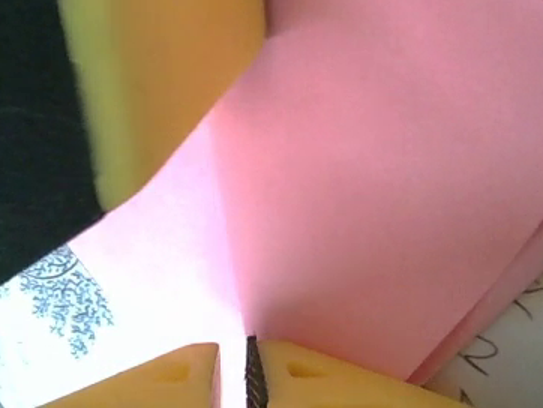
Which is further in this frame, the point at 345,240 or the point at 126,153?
the point at 345,240

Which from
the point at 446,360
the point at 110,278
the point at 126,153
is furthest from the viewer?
the point at 110,278

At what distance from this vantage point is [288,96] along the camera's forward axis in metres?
0.088

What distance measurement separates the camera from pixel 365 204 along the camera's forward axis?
3.33 inches

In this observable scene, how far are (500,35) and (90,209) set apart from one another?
4.9cm

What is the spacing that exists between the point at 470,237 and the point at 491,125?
0.048 feet

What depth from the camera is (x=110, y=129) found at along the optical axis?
0.192 feet

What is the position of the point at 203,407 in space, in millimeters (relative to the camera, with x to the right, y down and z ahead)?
(-8, 24, 71)

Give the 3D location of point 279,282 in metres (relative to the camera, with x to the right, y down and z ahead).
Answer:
(0.001, 0.013, 0.100)

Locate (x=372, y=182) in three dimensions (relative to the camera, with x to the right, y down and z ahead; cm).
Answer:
(1.4, -0.3, 8.3)

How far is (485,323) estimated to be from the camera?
78 mm

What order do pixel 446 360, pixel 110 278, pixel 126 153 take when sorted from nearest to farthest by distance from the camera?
pixel 126 153, pixel 446 360, pixel 110 278

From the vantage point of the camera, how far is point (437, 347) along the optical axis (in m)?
0.084

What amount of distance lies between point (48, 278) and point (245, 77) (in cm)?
9.6

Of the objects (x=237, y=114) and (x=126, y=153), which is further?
(x=237, y=114)

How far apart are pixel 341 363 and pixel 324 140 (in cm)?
3.1

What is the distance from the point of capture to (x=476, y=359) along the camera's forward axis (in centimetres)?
8.0

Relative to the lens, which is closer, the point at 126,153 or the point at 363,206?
the point at 126,153

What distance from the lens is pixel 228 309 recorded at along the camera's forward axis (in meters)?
0.111

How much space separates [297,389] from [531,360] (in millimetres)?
29

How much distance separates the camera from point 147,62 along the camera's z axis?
6.0 centimetres

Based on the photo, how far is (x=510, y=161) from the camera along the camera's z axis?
2.74 inches

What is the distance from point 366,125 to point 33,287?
0.124 meters
